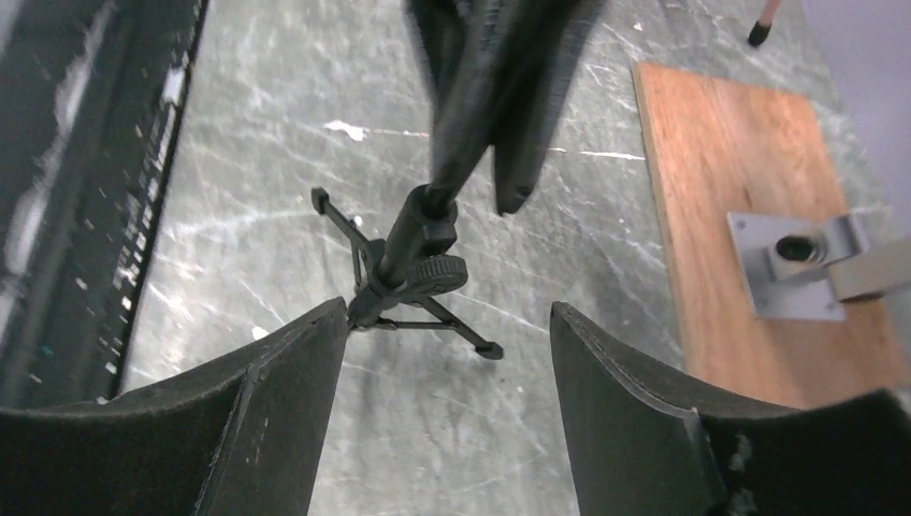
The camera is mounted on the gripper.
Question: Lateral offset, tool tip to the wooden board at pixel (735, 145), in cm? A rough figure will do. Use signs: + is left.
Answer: -28

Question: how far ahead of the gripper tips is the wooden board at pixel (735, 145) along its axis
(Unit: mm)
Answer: 306

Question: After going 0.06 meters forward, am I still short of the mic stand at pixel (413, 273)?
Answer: No.

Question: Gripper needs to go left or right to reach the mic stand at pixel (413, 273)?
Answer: left

